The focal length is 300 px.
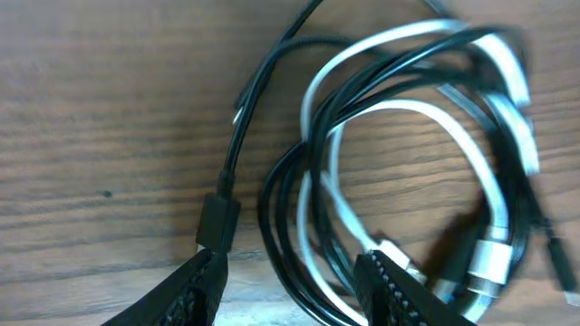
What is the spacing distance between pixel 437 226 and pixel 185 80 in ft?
0.448

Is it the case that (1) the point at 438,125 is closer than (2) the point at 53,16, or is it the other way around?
(2) the point at 53,16

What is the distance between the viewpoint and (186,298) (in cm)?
7.2

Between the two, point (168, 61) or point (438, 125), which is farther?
point (438, 125)

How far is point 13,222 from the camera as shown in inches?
4.36

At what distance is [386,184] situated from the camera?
14.1 cm

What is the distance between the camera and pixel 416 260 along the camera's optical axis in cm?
14.1

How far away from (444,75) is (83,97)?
161 mm

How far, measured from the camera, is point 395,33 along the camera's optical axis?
0.145m

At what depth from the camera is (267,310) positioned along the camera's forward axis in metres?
0.126

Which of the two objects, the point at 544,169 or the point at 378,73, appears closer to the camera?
the point at 378,73

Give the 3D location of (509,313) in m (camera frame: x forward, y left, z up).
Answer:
(0.149, -0.111, -0.077)

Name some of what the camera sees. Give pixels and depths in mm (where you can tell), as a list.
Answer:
- cables (455, 129)
- black plug (217, 222): 116 mm

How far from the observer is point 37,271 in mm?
111

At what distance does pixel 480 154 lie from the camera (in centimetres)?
15.1

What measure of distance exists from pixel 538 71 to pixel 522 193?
0.237 feet

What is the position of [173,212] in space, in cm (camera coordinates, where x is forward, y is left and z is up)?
(12.2, 4.9, -2.0)

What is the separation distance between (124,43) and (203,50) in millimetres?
32
